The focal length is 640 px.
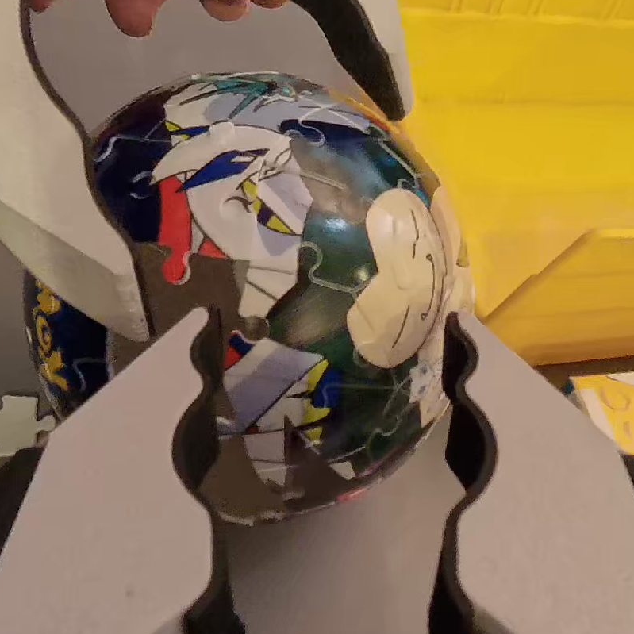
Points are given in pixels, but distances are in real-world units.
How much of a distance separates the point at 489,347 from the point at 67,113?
3.41 inches

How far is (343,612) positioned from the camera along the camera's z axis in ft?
0.694

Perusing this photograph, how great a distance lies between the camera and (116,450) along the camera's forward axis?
0.298 feet

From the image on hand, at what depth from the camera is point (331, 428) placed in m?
0.145

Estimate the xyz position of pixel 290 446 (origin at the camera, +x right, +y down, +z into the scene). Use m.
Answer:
(-0.006, 0.031, 0.144)

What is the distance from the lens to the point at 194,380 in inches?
4.17

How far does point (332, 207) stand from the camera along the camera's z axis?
0.141 m

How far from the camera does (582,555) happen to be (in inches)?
2.88

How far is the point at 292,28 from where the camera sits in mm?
429

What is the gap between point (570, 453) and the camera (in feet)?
0.293

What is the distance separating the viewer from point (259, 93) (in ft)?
0.507

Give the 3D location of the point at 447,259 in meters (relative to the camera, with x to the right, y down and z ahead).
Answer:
(0.032, -0.013, 0.158)

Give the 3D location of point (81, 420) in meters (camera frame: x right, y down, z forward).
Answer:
(-0.035, 0.016, 0.097)
